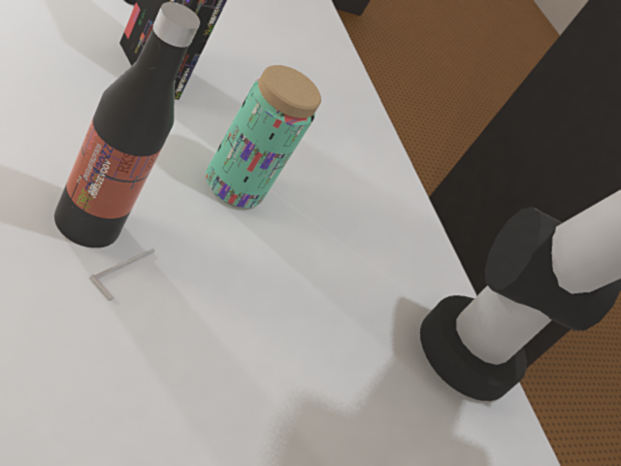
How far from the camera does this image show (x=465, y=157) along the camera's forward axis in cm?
257.3

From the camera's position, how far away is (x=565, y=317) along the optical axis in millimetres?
761

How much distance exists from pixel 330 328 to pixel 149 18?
0.388 meters

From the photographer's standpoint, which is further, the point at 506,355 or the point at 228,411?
the point at 506,355

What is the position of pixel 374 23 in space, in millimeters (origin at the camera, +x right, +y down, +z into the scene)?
(269, -884, 3486)

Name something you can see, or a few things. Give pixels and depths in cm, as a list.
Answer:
- bottle (126, 135): 63.9 cm

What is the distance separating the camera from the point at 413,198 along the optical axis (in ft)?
3.364

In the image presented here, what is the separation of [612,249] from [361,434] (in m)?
0.266

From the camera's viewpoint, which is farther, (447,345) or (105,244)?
(447,345)

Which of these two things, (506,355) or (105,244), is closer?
(105,244)

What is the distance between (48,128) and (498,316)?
0.470 meters

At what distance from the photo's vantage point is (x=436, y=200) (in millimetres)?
2670

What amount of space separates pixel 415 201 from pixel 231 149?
299 mm

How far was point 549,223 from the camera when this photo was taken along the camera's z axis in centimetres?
74.4

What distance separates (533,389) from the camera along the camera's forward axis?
2.351m

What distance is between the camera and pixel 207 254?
0.787 metres

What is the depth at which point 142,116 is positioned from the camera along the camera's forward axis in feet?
2.077

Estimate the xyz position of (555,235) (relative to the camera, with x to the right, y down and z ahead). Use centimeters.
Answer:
(21.7, 0.2, 73.2)
